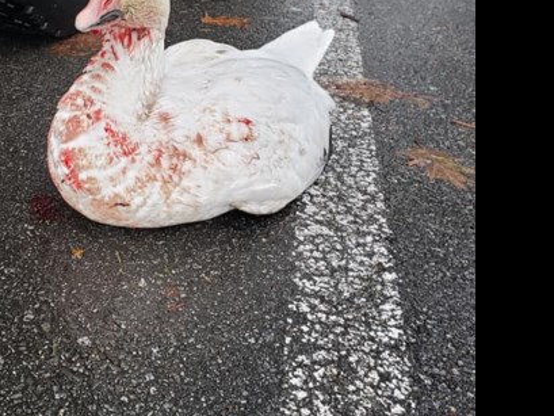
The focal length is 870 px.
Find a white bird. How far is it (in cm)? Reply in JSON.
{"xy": [182, 111], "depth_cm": 104.4}
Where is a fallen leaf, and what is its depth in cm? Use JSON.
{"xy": [374, 91], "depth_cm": 149.7}
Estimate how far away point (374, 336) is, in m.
0.912
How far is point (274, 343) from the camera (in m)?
0.891
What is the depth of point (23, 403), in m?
0.802
